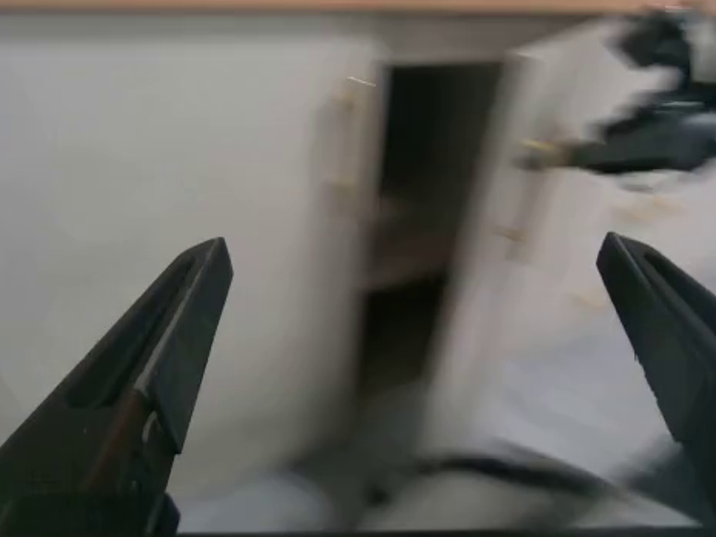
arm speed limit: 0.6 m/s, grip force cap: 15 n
### How far is the ajar cabinet @ x=419, y=191 from where the picture was taken? I need it in millimeters.
It's roughly 591 mm from the lens.

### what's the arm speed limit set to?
the arm speed limit is 0.6 m/s.

### Where along the depth axis is point x=22, y=180, counting from the camera? I need it in millimeters.
Roughly 382 mm from the viewpoint.

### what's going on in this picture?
a blurry wrist camera view shows two dark gripper fingers in front of a white cabinet, with a second dark gripper-like device near the door on the right.

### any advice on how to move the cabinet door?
grip it by its handle and swing it gently, without forcing the hinges.

### Tell me the distance from the viewpoint to point x=66, y=236. I need it in millimeters.
Close to 425 mm.

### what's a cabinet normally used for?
storing things

